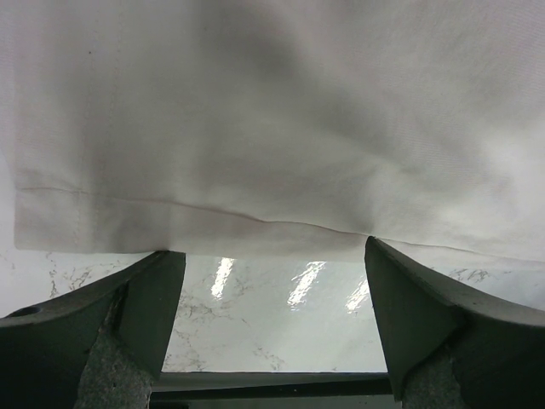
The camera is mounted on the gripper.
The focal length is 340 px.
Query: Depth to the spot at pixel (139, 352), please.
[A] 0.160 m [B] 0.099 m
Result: B
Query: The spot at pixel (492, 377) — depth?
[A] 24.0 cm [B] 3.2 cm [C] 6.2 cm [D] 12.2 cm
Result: C
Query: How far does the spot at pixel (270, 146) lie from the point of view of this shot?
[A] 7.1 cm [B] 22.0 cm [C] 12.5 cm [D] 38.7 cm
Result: C
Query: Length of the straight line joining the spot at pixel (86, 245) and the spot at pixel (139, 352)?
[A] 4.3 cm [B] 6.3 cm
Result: B
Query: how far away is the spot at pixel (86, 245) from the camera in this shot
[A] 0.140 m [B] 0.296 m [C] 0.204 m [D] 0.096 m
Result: A
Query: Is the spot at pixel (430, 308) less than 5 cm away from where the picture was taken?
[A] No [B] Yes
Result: A
